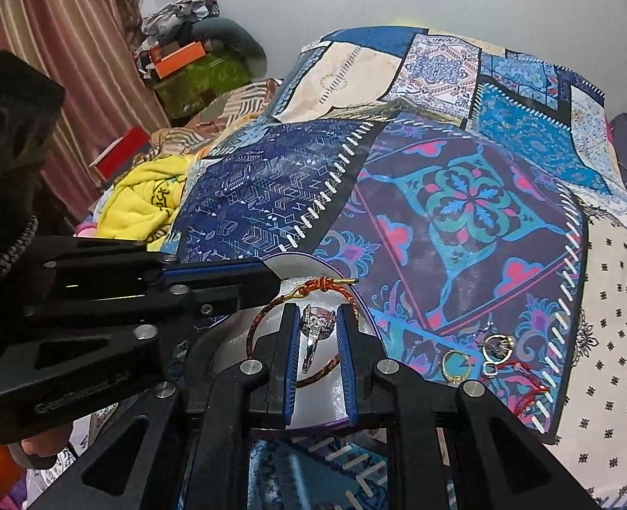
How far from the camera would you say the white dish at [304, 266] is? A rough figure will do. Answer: 16 centimetres
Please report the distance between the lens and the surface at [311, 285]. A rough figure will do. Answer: 15 centimetres
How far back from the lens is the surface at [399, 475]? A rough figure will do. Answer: 4 centimetres
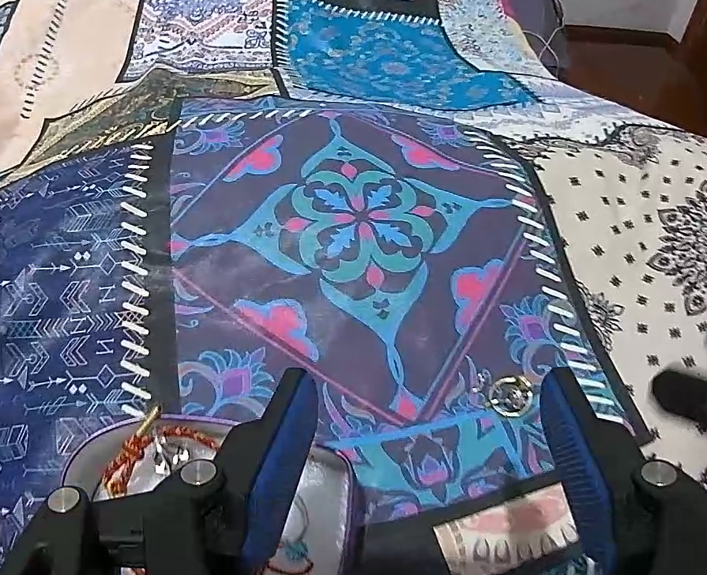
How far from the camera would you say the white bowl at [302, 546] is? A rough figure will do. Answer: 14 centimetres
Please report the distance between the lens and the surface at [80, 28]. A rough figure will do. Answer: 44 centimetres
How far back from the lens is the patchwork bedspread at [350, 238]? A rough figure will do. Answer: 22 centimetres
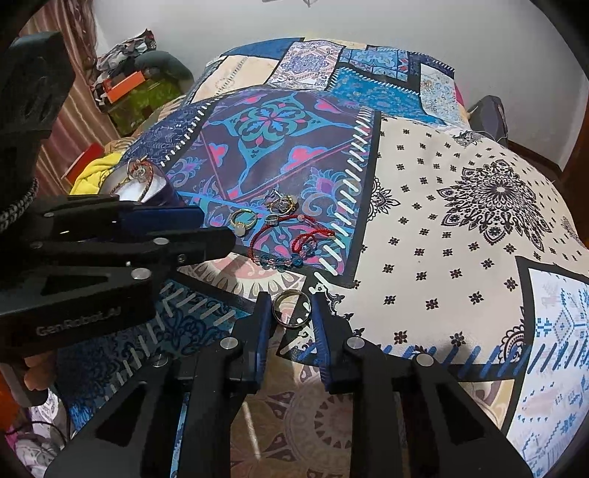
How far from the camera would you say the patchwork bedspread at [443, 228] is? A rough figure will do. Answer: 13 centimetres
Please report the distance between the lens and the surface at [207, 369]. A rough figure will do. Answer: 6 centimetres
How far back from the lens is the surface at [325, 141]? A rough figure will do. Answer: 19 centimetres
